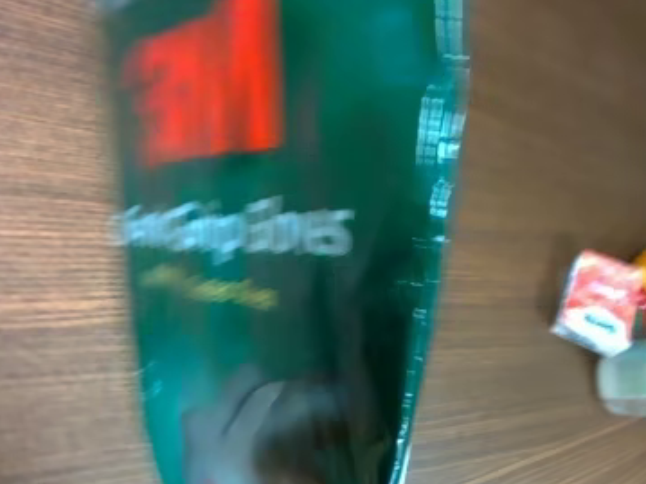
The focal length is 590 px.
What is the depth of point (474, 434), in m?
0.40
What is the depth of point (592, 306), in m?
0.45
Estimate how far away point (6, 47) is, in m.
0.23
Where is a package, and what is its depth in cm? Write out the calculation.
Pixel: (605, 279)
Edge pixels: (587, 347), (616, 259)
Apparent size = √((616 - 587)² + (347 - 259)²) = 93 px
True size ≈ 7.4 cm
Distance = focal length · true size / apparent size = 590 · 7.4 / 93 = 46.9 cm
